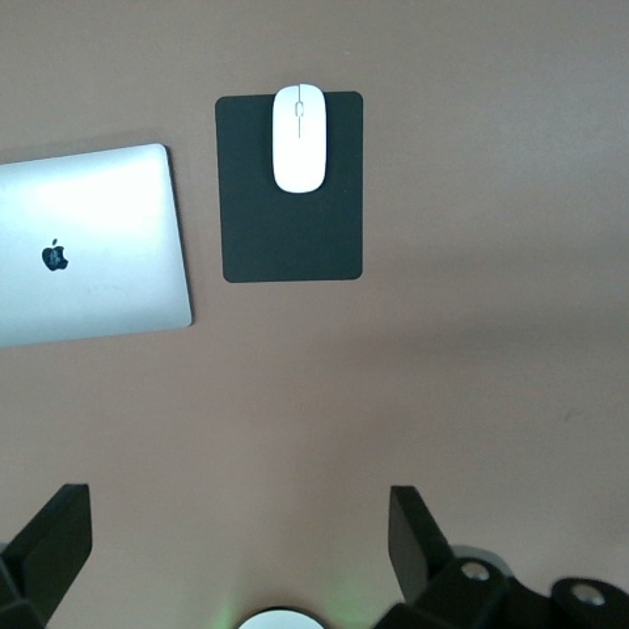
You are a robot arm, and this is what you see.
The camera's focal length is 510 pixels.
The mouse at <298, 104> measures 2 inches across.
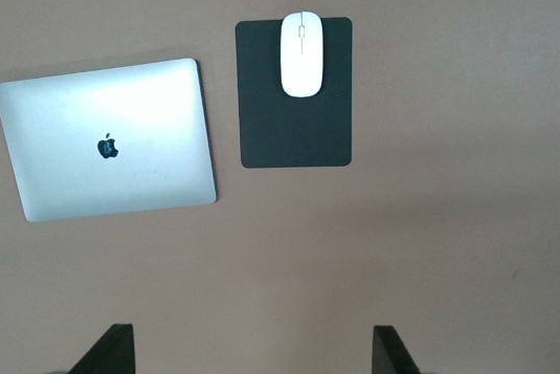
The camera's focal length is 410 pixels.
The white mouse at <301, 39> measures 2 inches across.
